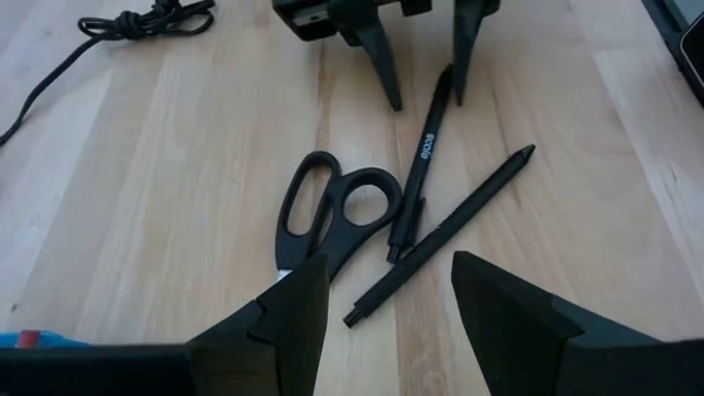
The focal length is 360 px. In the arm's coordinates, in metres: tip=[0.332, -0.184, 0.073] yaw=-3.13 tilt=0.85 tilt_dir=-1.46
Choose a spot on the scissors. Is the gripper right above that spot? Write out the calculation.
Scissors: pixel (345, 237)
Spot straight below the gripper: (392, 315)
Gap right in the picture ≈ -0.024 m
Gap up in the picture ≈ 0.041 m
Picture right, in the arm's axes = (cos(yaw), sin(yaw)) = (cos(-3.13), sin(-3.13)) = (-1.000, -0.012)
Picture up, in the arm's axes = (-sin(yaw), cos(yaw)) = (0.012, -1.000)
Move = gap right × picture right + gap up × picture up = -0.024 × (-1.000, -0.012) + 0.041 × (0.012, -1.000) = (0.024, -0.041) m
Goal = tip + move = (0.332, -0.184) + (0.024, -0.041) = (0.356, -0.225) m
Length of the move = √(0.024² + (-0.041)²) = 0.048 m
Lined up (within 0.02 m)? 0.048 ≥ 0.02, so no
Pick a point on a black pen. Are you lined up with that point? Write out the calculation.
Black pen: pixel (407, 267)
Spot straight below the gripper: (392, 315)
Gap right in the picture ≈ 0.008 m
Gap up in the picture ≈ 0.023 m
Picture right, in the arm's axes = (cos(yaw), sin(yaw)) = (cos(-3.13), sin(-3.13)) = (-1.000, -0.012)
Picture up, in the arm's axes = (-sin(yaw), cos(yaw)) = (0.012, -1.000)
Move = gap right × picture right + gap up × picture up = 0.008 × (-1.000, -0.012) + 0.023 × (0.012, -1.000) = (-0.008, -0.023) m
Goal = tip + move = (0.332, -0.184) + (-0.008, -0.023) = (0.324, -0.207) m
Length of the move = √((-0.008)² + (-0.023)²) = 0.024 m
Lined up (within 0.02 m)? 0.024 ≥ 0.02, so no
